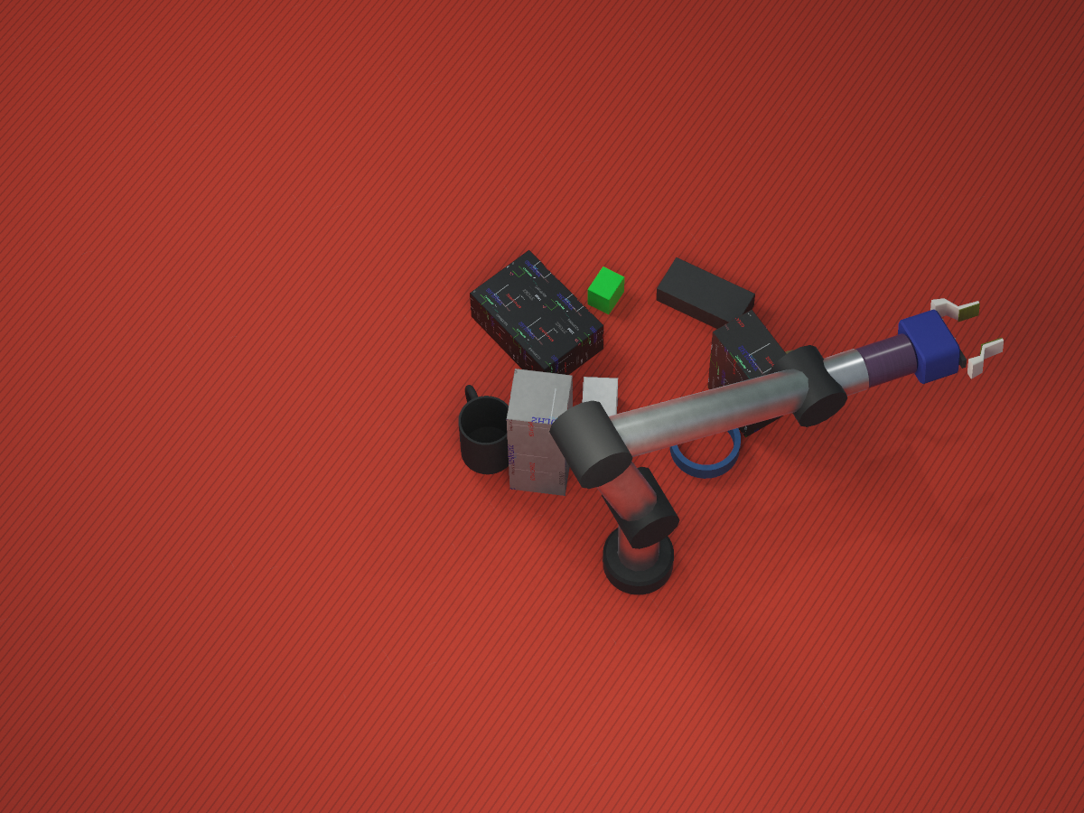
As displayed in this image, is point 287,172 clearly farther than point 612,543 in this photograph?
Yes

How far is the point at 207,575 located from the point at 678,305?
722 millimetres

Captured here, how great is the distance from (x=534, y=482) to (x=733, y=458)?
0.855 ft

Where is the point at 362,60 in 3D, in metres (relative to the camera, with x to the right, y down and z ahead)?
(-0.254, -0.489, 3.835)

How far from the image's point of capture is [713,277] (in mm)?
3623

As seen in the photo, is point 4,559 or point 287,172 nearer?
point 4,559

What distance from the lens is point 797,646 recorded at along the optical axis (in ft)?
11.184

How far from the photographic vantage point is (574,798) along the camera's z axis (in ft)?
10.885

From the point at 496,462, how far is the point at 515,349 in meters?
0.165

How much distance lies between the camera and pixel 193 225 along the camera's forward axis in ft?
12.173

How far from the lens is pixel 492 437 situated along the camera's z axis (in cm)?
354.7

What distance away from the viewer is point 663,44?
3.842 metres

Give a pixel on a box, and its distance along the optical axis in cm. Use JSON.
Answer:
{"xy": [703, 294], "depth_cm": 361.1}

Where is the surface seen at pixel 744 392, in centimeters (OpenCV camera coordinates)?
(24.2, -1.7, 323.5)

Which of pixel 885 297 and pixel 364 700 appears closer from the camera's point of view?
pixel 364 700

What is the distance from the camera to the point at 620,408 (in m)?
3.570

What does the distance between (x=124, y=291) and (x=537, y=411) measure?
662 mm

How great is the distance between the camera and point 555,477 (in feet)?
11.373
